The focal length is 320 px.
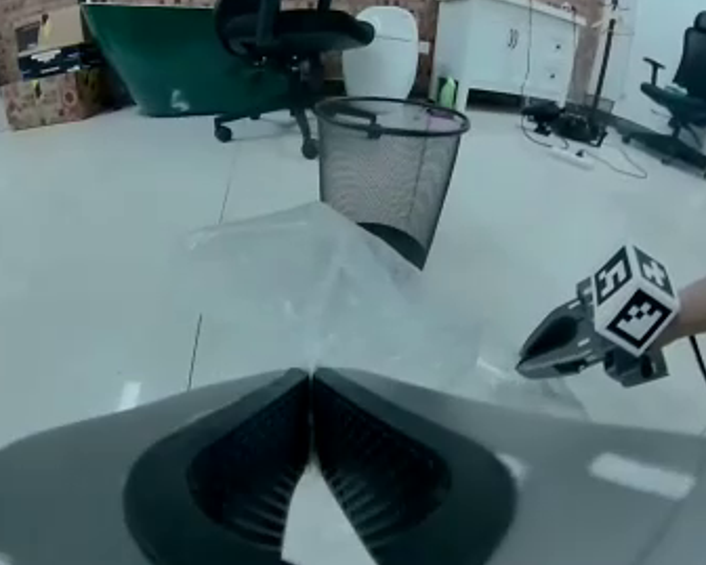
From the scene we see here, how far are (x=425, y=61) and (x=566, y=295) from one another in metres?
2.23

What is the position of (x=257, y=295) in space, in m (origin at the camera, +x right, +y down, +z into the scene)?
(-0.152, 0.023, 0.497)

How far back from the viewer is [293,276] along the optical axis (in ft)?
1.76

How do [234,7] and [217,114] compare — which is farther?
[217,114]

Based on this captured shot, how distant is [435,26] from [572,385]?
2.48 metres

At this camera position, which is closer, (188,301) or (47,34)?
(188,301)

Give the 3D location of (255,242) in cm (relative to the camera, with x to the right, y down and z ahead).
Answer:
(-19.1, -7.6, 59.9)

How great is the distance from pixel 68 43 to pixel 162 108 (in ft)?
2.56

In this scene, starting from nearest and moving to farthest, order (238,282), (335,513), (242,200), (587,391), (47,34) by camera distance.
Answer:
(335,513)
(587,391)
(238,282)
(242,200)
(47,34)

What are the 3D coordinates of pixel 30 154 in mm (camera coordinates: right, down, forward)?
(-1421, -508, 906)

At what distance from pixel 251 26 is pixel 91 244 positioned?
2.646ft

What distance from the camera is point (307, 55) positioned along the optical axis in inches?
38.14

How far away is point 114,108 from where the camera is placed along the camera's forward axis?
1558mm

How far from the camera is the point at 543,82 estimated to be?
1.87 metres

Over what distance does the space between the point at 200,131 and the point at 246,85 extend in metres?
0.41

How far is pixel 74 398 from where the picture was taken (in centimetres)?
31.3

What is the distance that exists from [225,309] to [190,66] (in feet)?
4.70

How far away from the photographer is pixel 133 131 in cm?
115.0

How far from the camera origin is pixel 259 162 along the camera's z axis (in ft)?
3.02

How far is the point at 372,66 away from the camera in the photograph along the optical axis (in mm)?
1421

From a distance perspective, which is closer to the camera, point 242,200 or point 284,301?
point 284,301

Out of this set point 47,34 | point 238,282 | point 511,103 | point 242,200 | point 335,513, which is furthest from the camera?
point 511,103

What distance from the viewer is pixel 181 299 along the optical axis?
0.47 metres
